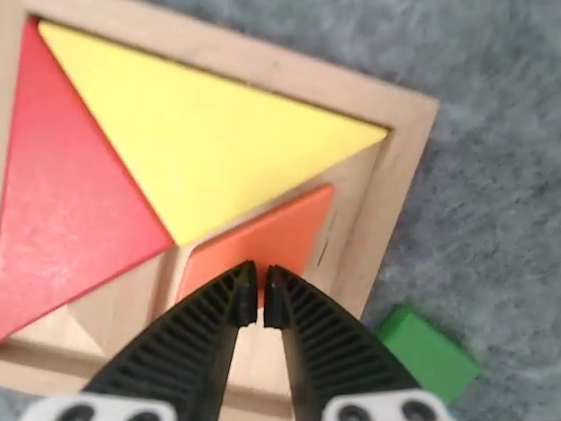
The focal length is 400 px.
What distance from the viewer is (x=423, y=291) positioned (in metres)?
0.135

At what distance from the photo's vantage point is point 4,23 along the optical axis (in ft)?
0.338

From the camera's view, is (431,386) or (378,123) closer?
(378,123)

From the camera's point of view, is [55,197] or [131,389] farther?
[55,197]

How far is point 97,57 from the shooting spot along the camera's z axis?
0.105m

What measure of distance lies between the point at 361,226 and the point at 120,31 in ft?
0.279

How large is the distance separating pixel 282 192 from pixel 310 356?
48mm

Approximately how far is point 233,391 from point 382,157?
0.307 ft

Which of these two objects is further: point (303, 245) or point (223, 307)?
point (303, 245)

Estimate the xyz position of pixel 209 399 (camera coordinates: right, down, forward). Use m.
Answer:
(-0.015, 0.041, 0.087)

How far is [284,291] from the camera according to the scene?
0.356ft

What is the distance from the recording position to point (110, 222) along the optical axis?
116mm

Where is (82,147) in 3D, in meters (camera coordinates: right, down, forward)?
(-0.054, -0.017, 0.111)

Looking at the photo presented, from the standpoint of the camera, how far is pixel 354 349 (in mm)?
89

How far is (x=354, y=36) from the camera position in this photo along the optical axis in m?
0.115

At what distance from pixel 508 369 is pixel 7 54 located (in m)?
0.185

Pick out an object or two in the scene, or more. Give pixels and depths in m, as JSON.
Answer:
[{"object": "tray", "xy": [395, 174], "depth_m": 0.117}]

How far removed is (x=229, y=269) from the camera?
114 millimetres
